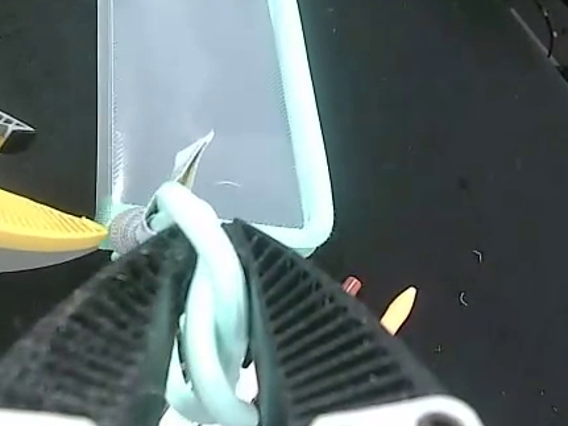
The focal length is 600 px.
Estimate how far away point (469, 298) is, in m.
0.360
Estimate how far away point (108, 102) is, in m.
0.336
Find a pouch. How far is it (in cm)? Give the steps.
Position in the image: (200, 91)
Endpoints: (97, 82), (311, 78)
Size in the image = √((311 - 97)² + (82 - 78)²) = 214 px
Actual size ≈ 13.0 cm
Depth = focal length × actual size / size in the image = 600 × 13.0 / 214 = 36.4 cm
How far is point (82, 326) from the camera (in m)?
0.097
